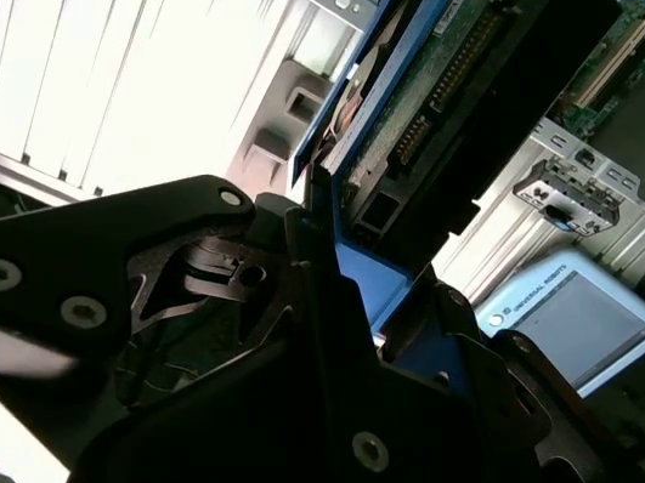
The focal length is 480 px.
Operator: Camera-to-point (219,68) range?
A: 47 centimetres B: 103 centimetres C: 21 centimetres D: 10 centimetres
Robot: A
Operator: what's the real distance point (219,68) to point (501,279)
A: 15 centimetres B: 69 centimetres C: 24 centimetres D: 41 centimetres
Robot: D
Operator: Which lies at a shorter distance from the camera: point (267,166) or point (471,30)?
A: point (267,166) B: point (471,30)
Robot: B
